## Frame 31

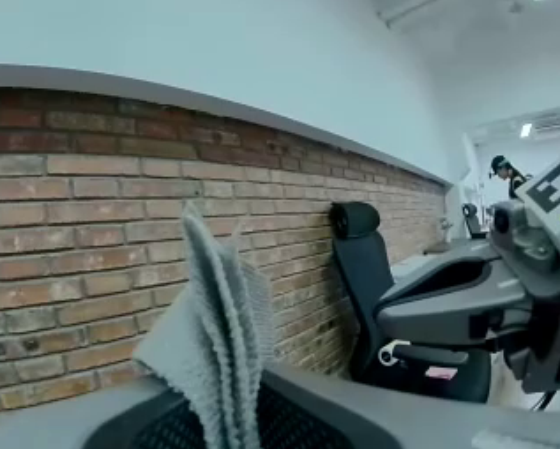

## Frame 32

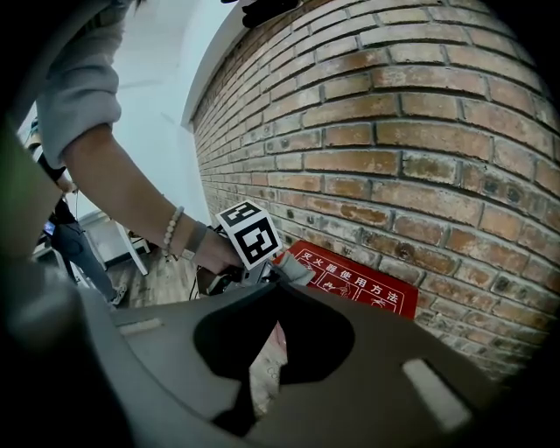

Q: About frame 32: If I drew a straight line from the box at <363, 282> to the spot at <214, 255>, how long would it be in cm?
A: Best guess: 30.9 centimetres.
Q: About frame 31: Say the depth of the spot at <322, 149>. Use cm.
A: Its depth is about 126.3 centimetres.
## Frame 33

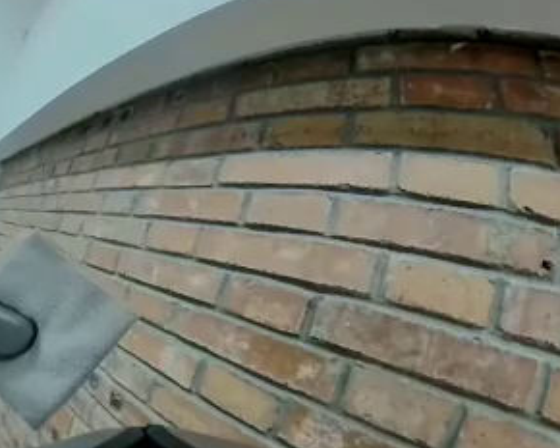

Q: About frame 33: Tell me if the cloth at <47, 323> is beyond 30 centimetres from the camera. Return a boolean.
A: False
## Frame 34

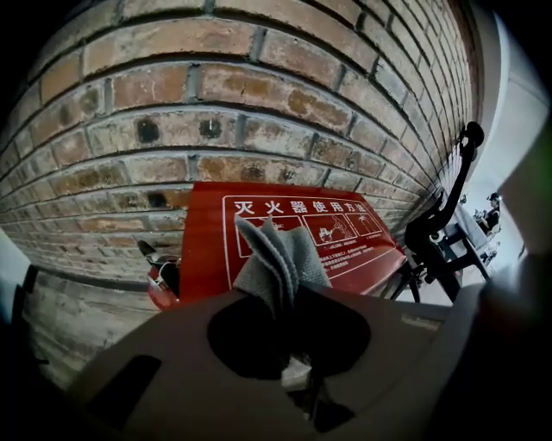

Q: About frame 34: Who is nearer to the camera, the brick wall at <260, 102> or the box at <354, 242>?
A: The brick wall is the nearer one.
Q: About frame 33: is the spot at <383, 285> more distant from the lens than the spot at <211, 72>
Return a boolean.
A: False
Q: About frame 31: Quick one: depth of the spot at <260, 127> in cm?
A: 97.9 centimetres or so.
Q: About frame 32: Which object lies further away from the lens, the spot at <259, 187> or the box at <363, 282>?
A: The spot at <259, 187> is the more distant one.
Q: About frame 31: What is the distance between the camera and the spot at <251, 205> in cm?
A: The depth is 90.9 centimetres.
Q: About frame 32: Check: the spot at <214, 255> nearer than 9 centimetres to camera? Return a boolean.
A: False
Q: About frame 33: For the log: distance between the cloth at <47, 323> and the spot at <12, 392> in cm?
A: Roughly 4.9 centimetres.
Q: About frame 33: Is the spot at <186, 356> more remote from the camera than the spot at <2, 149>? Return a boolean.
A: False
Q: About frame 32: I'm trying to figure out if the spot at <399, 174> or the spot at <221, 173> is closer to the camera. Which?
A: Going with the spot at <399, 174>.
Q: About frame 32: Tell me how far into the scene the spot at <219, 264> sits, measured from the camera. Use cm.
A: About 18.4 centimetres from the camera.
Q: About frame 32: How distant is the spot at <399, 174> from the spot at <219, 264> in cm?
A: The distance is about 36.1 centimetres.
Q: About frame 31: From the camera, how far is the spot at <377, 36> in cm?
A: It's 184.4 centimetres away.
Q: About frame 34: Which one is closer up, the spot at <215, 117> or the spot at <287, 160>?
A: I'd say the spot at <215, 117>.
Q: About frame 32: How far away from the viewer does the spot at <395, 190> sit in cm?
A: 21.5 centimetres, roughly.
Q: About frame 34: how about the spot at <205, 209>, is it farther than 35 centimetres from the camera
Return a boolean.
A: False
